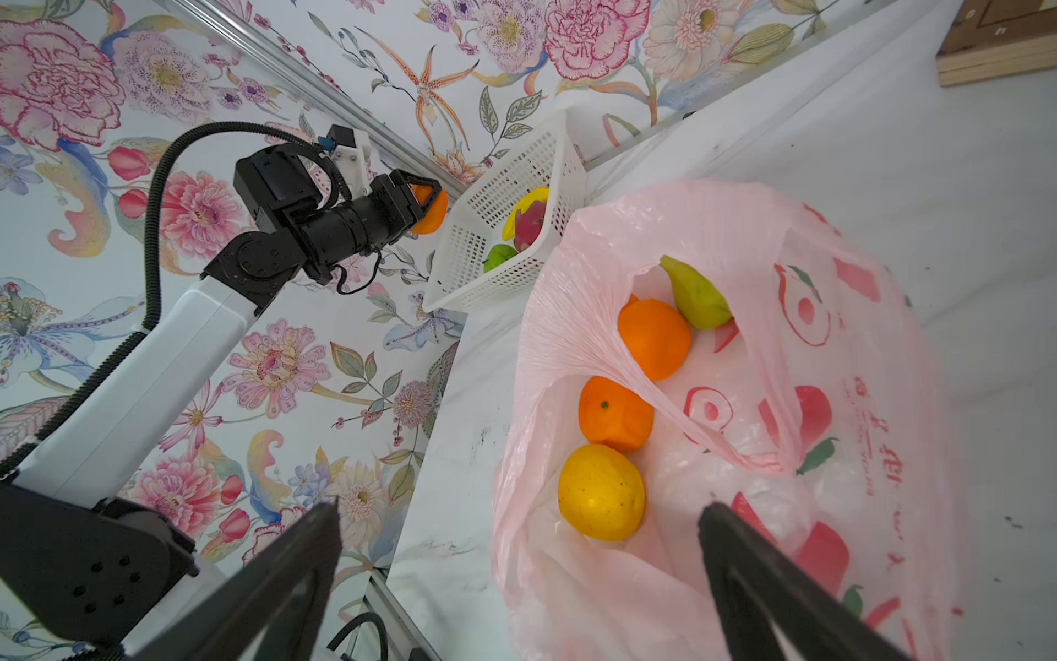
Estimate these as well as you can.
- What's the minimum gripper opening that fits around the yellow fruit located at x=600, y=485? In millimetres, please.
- 77 millimeters.
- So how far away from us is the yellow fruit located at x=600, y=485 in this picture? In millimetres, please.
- 334 millimeters.
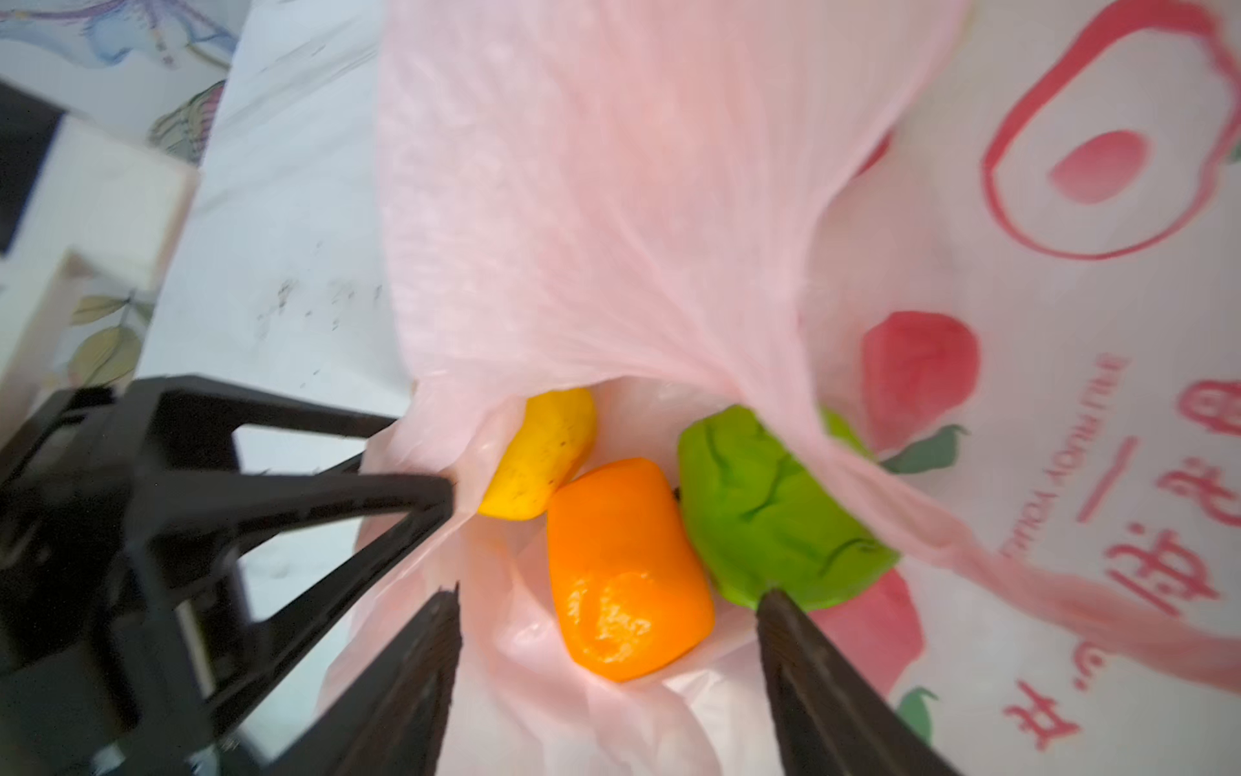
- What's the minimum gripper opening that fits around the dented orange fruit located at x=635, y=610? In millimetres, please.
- 49 millimeters.
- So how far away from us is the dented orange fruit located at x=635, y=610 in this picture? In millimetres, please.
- 139 millimeters.
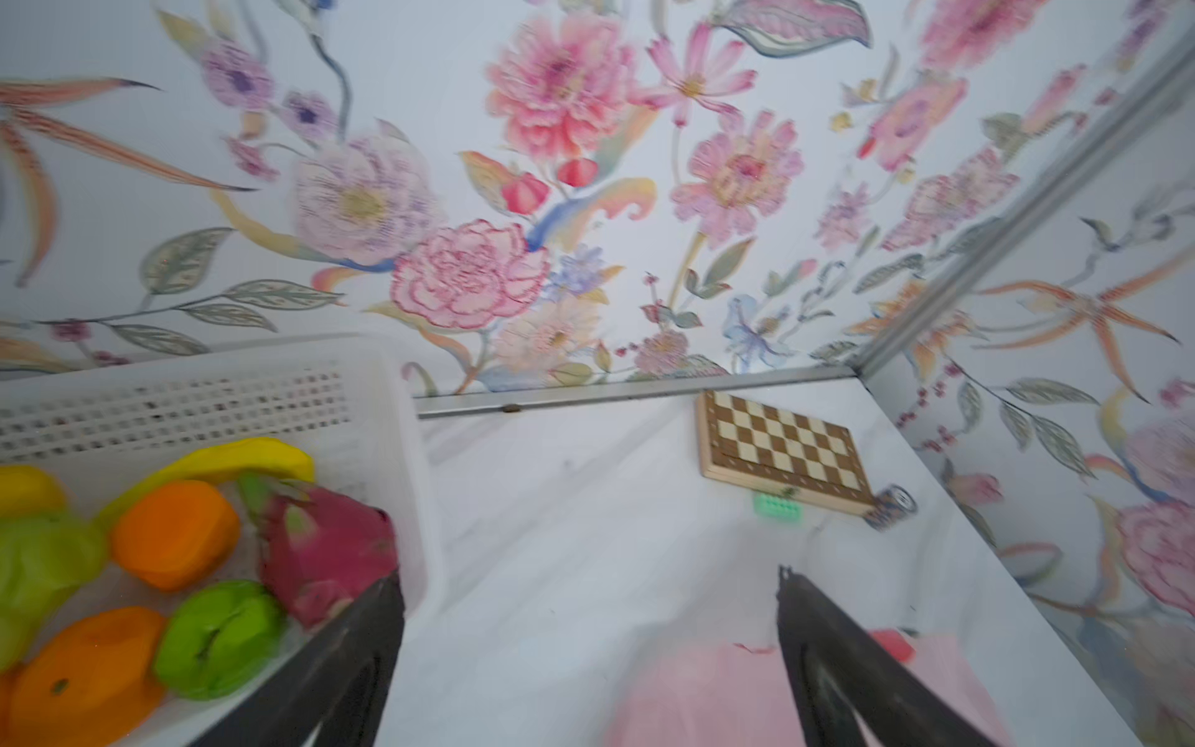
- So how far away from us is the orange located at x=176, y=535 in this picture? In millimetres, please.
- 314 millimeters.
